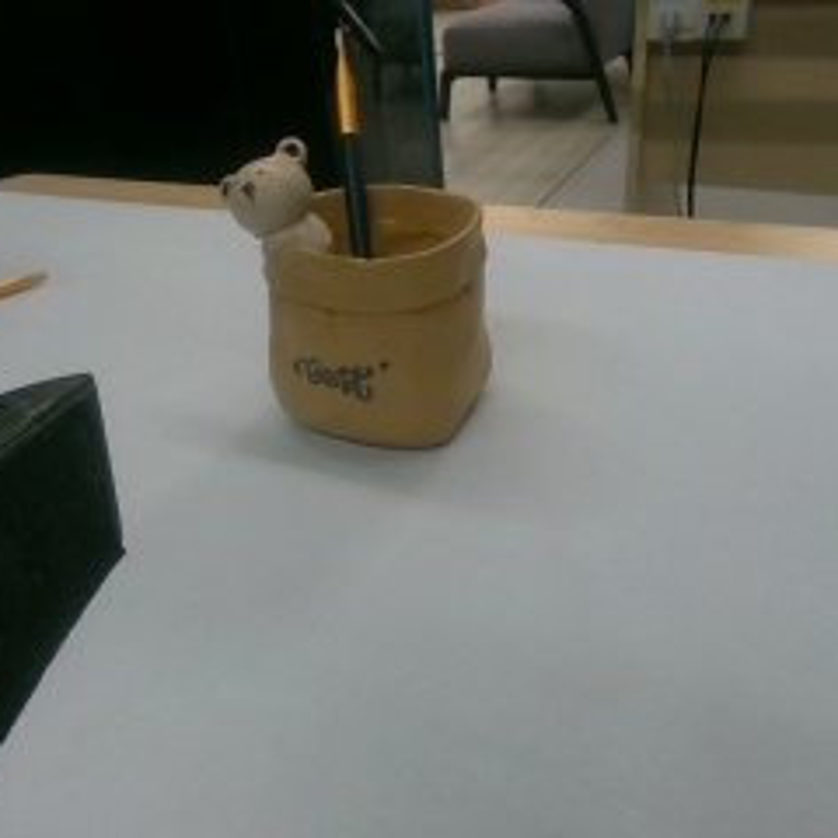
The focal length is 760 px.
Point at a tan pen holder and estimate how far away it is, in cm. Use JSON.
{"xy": [378, 319], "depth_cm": 25.0}
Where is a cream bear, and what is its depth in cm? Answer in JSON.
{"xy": [274, 197], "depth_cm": 24.3}
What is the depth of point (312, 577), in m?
0.233
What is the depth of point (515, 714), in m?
0.187
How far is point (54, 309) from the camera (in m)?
0.415
